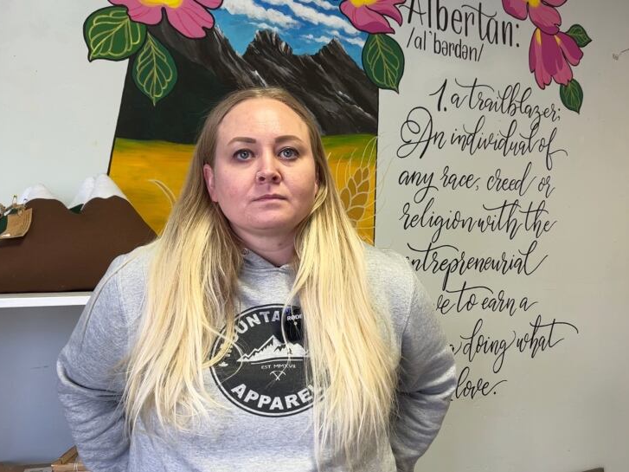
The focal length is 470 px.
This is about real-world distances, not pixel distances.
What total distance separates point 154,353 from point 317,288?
30 centimetres

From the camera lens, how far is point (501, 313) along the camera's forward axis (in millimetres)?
1698

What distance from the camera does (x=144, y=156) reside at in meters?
1.27

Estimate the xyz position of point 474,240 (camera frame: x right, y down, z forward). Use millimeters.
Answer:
(571, 16, 1663)

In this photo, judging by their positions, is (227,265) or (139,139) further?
(139,139)

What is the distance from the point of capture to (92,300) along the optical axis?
0.85 m

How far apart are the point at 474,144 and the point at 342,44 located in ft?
1.92

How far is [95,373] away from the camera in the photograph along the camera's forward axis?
0.85 metres

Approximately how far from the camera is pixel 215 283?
2.72ft

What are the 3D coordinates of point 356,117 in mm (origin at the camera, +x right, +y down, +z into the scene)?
(132, -378, 1486)

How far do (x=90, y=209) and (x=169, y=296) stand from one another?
1.17 ft

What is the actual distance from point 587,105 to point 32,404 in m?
2.13

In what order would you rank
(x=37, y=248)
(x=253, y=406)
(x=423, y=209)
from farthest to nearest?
1. (x=423, y=209)
2. (x=37, y=248)
3. (x=253, y=406)

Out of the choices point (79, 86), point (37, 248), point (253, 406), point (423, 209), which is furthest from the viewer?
point (423, 209)

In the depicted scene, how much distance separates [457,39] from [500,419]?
1372 mm

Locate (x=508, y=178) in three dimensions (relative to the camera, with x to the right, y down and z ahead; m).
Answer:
(0.71, -0.21, 1.71)

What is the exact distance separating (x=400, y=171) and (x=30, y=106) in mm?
1081

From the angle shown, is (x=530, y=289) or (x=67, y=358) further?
(x=530, y=289)

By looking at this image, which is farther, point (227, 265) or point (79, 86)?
point (79, 86)

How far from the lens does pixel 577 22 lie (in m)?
1.82

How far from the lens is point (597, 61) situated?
6.07ft

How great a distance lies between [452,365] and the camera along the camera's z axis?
1034mm

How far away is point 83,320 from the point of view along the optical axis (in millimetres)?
850
